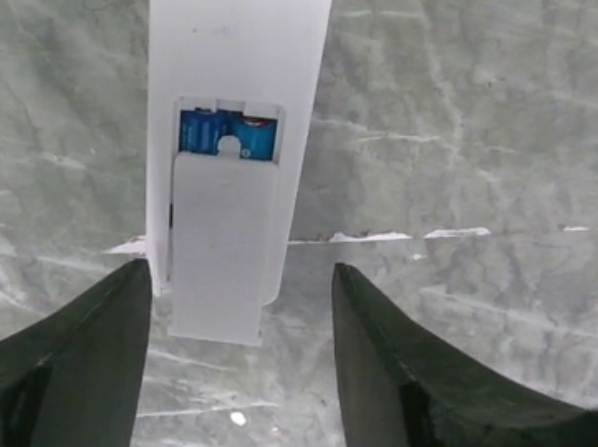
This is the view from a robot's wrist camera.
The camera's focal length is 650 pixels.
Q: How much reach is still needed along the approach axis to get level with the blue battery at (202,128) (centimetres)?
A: roughly 2.2 centimetres
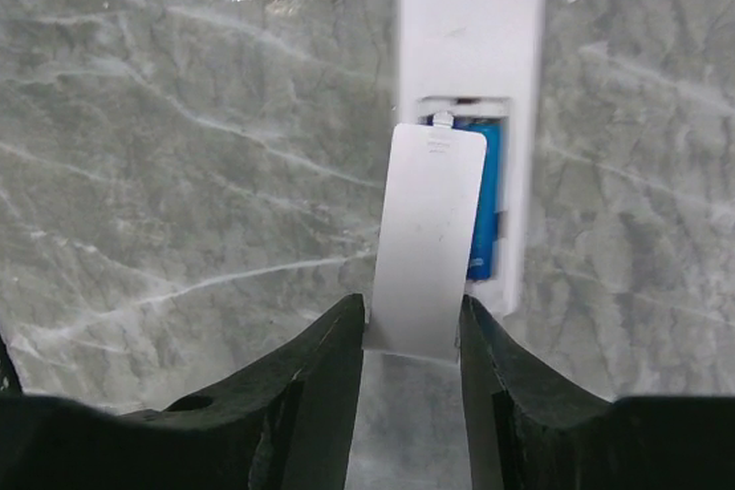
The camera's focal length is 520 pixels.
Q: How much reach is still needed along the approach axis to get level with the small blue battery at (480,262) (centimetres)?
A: roughly 0.9 centimetres
